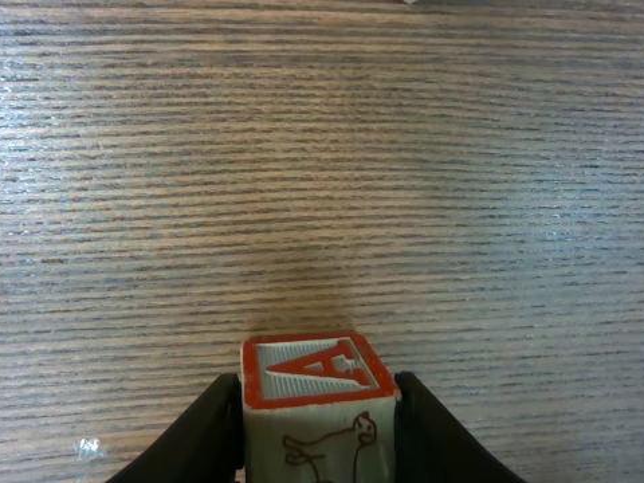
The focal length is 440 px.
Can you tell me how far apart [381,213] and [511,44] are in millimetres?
50

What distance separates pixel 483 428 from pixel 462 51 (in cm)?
10.1

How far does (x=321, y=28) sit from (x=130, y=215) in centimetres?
5.9

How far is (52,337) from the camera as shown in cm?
10.0

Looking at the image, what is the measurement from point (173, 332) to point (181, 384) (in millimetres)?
14

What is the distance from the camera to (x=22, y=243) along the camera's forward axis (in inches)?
3.72

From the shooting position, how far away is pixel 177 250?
10.0 centimetres

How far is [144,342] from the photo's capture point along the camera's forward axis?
10.4 centimetres

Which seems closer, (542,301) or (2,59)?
(2,59)

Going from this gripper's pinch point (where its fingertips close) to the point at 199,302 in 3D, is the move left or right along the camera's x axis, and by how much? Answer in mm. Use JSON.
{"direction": "left", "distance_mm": 28}

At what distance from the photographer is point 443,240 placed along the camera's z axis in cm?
11.0

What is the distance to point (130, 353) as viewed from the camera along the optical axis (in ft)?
0.34

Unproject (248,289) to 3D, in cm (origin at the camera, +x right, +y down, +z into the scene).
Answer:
(-1.8, 1.1, 10.5)

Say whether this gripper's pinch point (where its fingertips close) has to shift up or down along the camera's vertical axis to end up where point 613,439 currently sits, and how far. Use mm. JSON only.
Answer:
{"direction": "down", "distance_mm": 27}

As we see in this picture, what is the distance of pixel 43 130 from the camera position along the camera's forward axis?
3.55 inches

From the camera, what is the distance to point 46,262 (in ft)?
0.32

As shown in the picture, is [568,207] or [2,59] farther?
[568,207]

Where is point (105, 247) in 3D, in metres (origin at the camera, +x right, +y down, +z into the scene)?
(-0.049, 0.001, 0.097)

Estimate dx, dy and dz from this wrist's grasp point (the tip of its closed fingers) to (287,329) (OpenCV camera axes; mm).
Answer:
(-7, -12, 13)

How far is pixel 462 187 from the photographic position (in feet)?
0.35

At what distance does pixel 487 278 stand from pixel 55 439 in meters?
0.12

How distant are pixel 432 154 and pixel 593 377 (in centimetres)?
8.3

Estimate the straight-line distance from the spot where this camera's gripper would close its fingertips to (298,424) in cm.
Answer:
1.9

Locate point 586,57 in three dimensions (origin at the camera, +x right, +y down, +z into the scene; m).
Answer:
(0.064, -0.045, 0.105)
